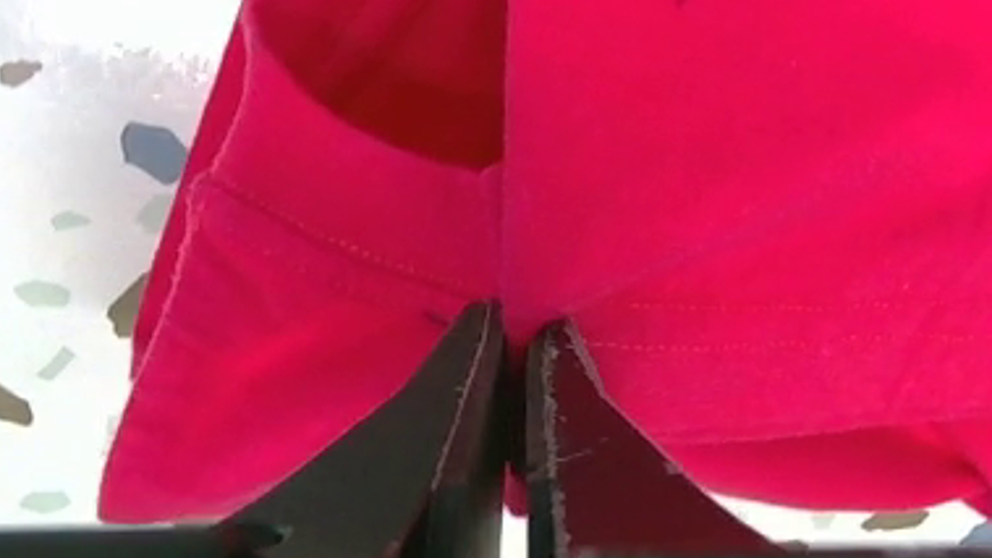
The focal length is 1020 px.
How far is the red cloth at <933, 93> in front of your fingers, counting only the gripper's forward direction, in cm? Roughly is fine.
I'd say 8 cm.
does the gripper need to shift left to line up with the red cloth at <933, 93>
Nope.
